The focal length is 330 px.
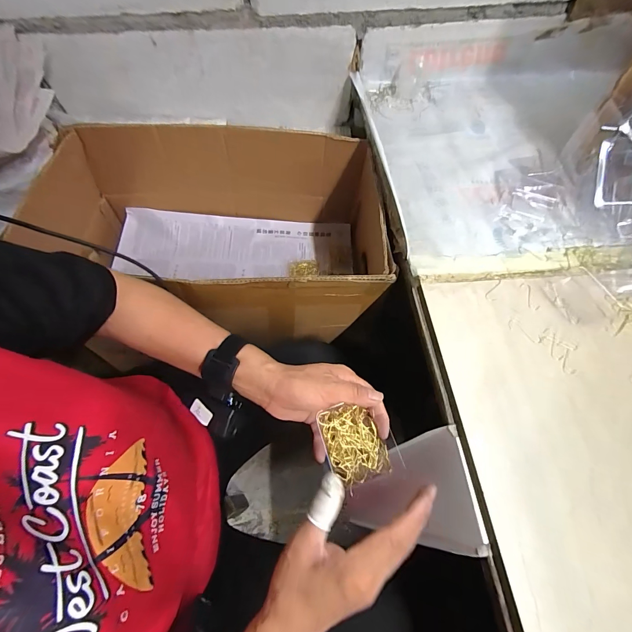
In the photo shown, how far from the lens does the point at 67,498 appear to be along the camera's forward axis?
0.23 m

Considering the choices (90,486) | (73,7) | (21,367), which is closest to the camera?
(21,367)

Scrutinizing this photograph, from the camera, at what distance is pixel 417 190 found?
524 mm

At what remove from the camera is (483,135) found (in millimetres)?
596

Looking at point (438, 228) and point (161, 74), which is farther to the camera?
point (161, 74)

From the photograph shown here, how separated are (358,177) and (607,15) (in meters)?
0.54

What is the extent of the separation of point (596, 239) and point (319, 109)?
58.7 centimetres

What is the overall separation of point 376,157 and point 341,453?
1.665 feet

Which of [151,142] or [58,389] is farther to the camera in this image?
[151,142]

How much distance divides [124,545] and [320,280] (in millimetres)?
355

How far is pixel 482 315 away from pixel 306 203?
516mm

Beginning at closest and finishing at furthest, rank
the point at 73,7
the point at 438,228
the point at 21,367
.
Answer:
the point at 21,367, the point at 438,228, the point at 73,7

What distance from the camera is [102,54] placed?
601 mm

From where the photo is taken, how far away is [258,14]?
1.897 ft

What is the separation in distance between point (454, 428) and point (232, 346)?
0.858 ft

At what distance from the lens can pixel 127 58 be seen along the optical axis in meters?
0.61

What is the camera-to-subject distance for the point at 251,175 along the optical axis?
28.32 inches

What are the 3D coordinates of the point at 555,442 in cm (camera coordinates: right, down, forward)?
(25.7, 13.5, 35.3)

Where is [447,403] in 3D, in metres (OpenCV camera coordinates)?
(0.153, 0.102, 0.384)

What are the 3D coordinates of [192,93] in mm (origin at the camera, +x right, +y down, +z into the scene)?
(-250, -453, 661)

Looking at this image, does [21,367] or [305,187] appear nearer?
[21,367]

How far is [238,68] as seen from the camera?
64.3cm

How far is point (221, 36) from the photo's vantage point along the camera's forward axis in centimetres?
59.5
